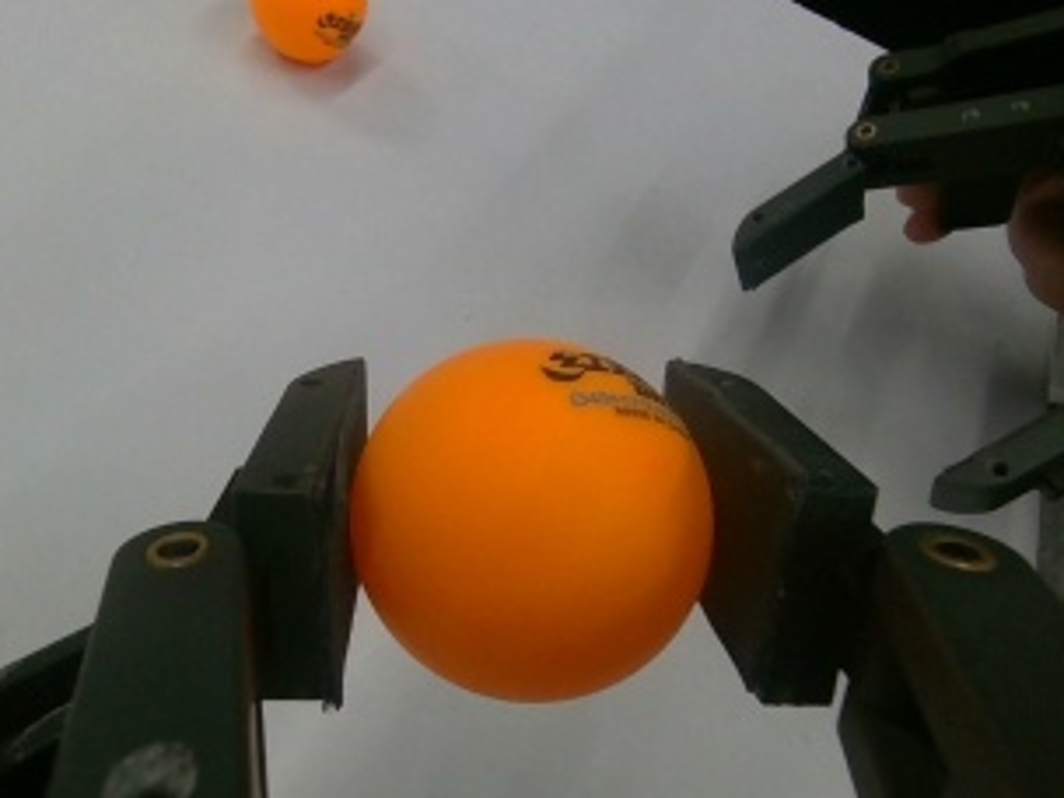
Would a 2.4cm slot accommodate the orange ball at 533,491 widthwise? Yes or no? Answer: No
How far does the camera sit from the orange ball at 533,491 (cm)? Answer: 7.8cm
